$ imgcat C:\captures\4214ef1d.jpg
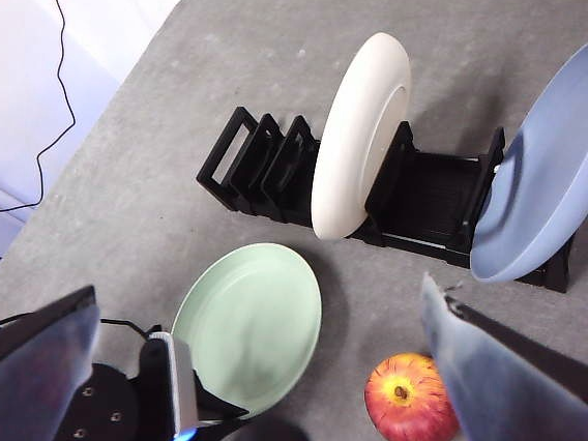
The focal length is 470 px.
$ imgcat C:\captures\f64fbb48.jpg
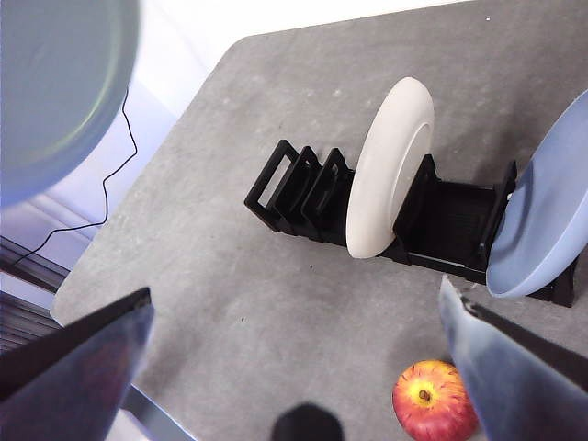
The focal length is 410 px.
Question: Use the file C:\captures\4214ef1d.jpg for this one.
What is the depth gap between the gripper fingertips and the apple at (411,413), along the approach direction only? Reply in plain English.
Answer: Around 15.2 centimetres to go.

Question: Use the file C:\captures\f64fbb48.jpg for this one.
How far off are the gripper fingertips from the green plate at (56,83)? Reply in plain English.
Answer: approx 17.0 centimetres

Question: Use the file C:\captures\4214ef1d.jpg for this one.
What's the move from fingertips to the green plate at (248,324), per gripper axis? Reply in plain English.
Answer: The green plate at (248,324) is 1.7 centimetres to the left, 24.3 centimetres down and 33.2 centimetres forward.

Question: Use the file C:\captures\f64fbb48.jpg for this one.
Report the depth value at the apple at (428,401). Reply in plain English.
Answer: The depth is 35.3 centimetres.

